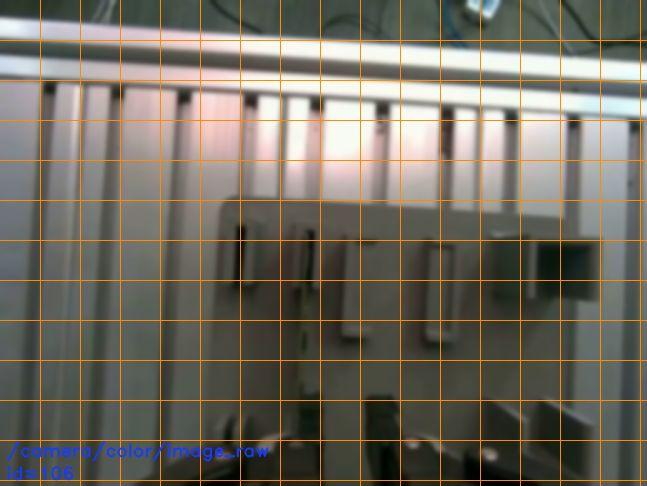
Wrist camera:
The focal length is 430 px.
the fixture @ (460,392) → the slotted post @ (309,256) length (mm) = 118
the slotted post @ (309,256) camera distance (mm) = 232
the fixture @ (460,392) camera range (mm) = 248
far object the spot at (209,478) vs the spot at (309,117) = spot at (309,117)
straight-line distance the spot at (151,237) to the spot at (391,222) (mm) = 141
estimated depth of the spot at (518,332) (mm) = 251
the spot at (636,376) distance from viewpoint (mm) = 260
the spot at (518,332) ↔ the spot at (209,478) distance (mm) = 210
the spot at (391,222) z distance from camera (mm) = 248
